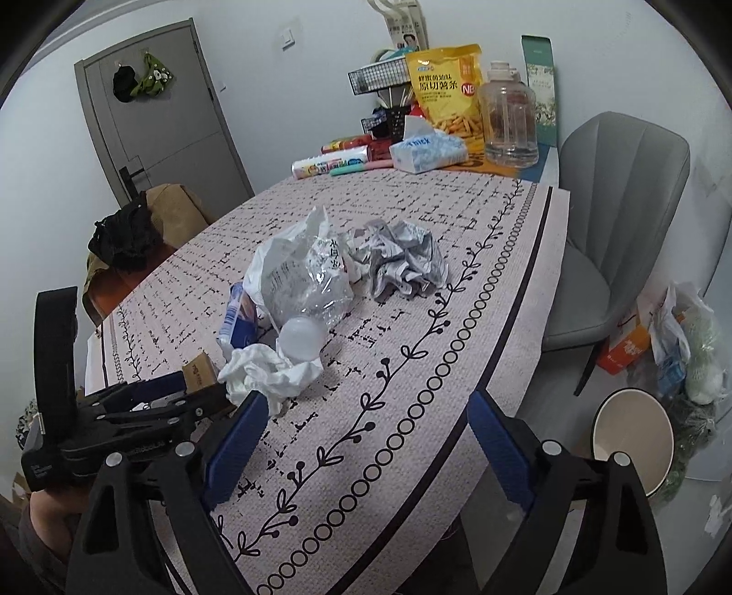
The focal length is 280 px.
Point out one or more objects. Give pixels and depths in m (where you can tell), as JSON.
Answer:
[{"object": "snack bag", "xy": [448, 83], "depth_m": 0.481}, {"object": "white bin", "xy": [634, 440]}, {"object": "grey chair", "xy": [618, 192]}, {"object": "clear jug", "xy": [508, 124]}, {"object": "tissue box", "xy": [427, 150], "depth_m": 0.458}]

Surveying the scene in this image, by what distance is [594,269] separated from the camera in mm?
602

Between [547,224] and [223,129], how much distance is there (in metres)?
2.037

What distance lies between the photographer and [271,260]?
21.3cm

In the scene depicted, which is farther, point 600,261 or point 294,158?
point 294,158

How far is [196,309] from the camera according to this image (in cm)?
32.0

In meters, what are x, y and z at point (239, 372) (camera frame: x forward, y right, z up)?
(0.173, -0.085, -0.039)

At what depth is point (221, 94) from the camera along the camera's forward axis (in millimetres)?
1240

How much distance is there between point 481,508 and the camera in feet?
2.089

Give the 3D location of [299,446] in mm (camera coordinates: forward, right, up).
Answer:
(166, -43, -86)

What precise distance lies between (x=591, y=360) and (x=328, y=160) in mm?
946

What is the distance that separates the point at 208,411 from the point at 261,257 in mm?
136

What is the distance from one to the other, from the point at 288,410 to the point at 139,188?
181.4 cm

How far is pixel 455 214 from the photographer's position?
1.103ft

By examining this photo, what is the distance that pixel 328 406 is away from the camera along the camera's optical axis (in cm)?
18.4

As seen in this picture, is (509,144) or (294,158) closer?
(509,144)

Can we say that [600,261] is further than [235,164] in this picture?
No

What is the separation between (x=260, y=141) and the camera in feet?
4.594
